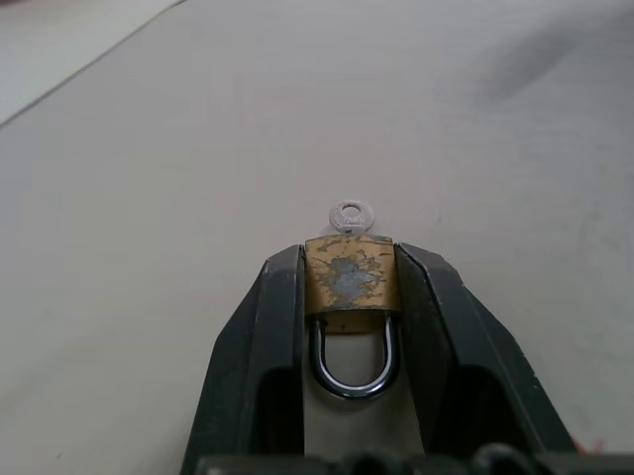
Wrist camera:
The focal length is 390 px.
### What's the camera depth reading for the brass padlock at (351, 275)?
9.0 cm.

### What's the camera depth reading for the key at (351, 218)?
11.6 cm.

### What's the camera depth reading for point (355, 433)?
8.2 cm.

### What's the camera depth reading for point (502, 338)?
6.3 cm.

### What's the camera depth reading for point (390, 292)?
8.8 cm.

